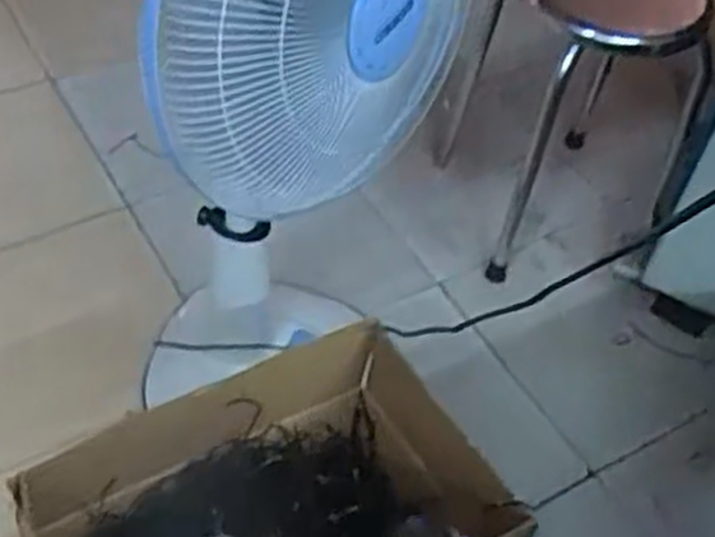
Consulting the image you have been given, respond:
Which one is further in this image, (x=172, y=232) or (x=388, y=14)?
(x=172, y=232)

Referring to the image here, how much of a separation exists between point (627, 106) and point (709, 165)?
0.478 meters

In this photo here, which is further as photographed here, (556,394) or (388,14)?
(556,394)

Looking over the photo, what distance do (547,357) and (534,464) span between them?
0.738 ft

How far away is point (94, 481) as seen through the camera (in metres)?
1.010

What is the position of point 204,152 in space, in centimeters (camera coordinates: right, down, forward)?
(-14.0, -10.6, 84.7)

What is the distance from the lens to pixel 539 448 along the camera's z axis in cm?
148.5

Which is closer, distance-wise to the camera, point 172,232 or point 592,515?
point 592,515

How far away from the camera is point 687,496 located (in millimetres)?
1453

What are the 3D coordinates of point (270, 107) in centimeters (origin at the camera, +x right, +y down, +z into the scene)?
(-7.8, -14.4, 83.5)

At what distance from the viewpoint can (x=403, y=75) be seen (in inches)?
36.49

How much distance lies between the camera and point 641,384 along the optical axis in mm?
1576

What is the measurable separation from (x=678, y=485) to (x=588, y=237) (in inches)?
19.54

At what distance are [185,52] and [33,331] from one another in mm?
928

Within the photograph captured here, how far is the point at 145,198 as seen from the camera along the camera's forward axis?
1.717m

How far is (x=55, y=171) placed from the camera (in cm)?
178.5

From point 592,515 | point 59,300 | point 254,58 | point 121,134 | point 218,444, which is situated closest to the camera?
point 254,58

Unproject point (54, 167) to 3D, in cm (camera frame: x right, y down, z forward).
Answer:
(-59.5, -19.7, 179.5)

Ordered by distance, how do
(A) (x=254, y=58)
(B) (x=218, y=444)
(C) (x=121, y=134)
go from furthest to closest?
(C) (x=121, y=134), (B) (x=218, y=444), (A) (x=254, y=58)

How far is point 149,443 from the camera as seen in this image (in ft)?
3.446

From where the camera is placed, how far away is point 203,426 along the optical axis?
1.073 meters

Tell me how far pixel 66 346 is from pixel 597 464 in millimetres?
873

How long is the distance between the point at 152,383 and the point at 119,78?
0.739 meters
